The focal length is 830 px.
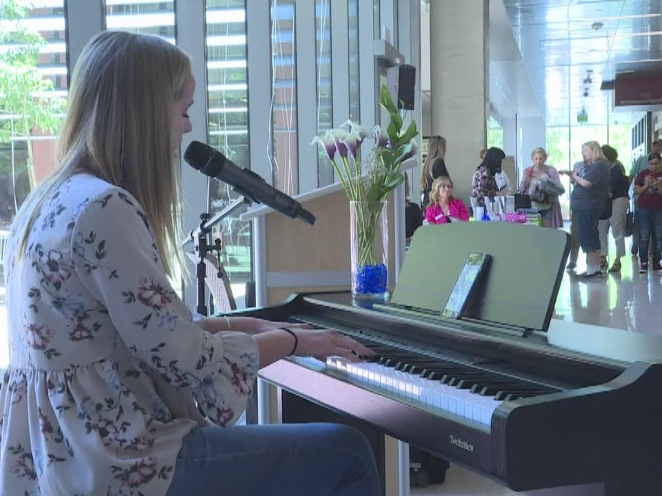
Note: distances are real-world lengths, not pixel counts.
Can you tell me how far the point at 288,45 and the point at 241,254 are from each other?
67.8 inches

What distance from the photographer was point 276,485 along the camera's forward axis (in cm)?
158

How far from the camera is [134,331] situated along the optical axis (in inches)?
55.0

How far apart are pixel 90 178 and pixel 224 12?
3961 millimetres

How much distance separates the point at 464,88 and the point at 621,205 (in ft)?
8.77

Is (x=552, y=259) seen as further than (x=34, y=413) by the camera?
Yes

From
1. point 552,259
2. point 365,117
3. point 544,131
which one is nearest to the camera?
point 552,259

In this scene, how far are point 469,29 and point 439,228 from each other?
397 inches

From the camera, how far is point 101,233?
1383mm

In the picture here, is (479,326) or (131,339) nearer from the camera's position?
(131,339)

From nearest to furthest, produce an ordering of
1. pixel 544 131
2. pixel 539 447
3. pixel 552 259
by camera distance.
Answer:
pixel 539 447 < pixel 552 259 < pixel 544 131

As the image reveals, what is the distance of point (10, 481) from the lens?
4.77 ft

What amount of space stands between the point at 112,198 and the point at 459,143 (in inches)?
411

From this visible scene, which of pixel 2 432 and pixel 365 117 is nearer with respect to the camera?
pixel 2 432

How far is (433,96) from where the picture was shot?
11.7 m

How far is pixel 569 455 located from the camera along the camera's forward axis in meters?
1.35

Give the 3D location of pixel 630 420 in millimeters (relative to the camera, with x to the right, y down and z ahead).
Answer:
(497, 287, 1377)

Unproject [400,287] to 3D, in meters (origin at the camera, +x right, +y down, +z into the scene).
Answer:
(0.18, 0.10, 2.19)

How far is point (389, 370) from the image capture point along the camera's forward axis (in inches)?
71.4

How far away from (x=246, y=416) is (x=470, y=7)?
30.6 feet

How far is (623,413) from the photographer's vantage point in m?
1.37

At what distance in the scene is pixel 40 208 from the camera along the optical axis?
4.84 ft

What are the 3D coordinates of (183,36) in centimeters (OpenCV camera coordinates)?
(-77, -111, 435)
